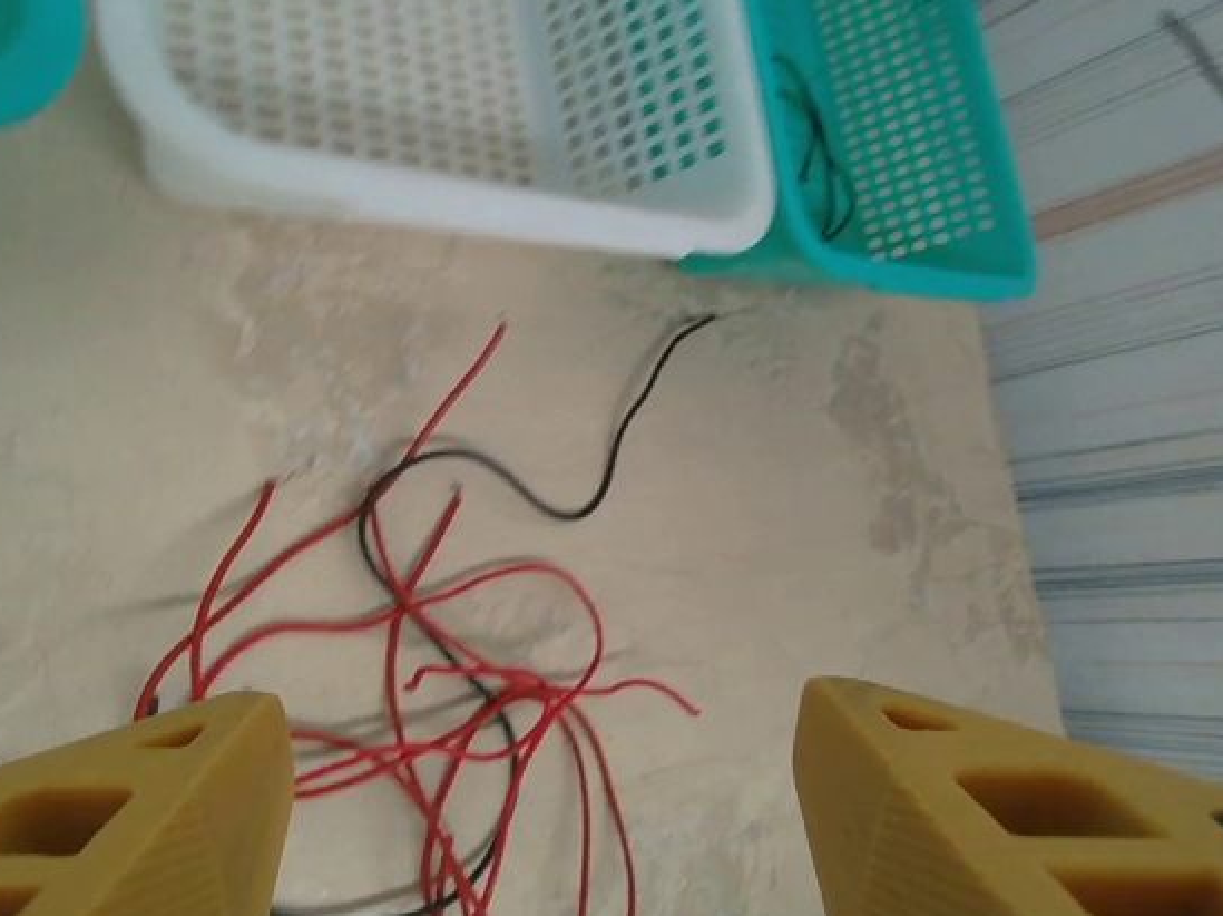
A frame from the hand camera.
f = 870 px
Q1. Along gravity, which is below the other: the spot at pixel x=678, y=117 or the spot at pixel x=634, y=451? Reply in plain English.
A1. It's the spot at pixel x=634, y=451.

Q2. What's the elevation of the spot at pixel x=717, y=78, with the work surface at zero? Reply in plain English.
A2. It's 9.7 centimetres up.

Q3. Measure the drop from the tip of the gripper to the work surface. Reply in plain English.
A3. I'd estimate 22.8 centimetres.

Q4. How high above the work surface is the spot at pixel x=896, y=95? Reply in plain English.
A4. Its height is 5.2 centimetres.

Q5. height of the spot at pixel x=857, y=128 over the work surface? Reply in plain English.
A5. Its height is 2.4 centimetres.

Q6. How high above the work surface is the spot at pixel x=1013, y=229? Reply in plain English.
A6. It's 10.1 centimetres up.

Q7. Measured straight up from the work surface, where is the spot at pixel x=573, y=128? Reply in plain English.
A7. It's 2.3 centimetres up.

